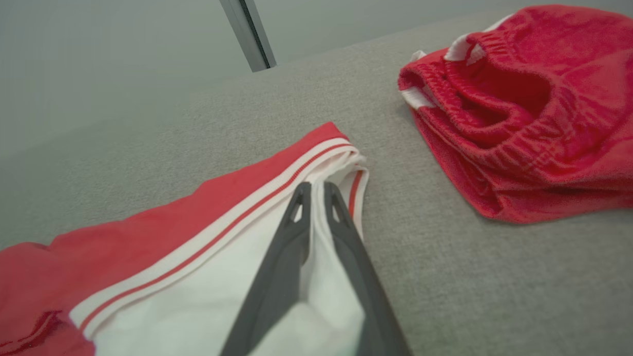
If you stretched a string from the surface at column 493, row 203 straight to the surface at column 602, row 212, how long would it be? Reply in plain English.
A string stretched from the surface at column 493, row 203 to the surface at column 602, row 212 would measure 5.1 cm.

How far apart, point to point, are the surface at column 167, row 228 and the surface at column 407, row 36? Reply in plain English.
distance from the surface at column 167, row 228 to the surface at column 407, row 36 is roughly 31.8 cm

So how far away from us is the surface at column 427, row 44 in this picture? Reply in plain English.
The surface at column 427, row 44 appears at a camera distance of 26.4 cm.

Please report the distance between the lens and the surface at column 493, row 203. Reply in plain English.
Looking through the camera, the surface at column 493, row 203 is about 12.4 cm away.

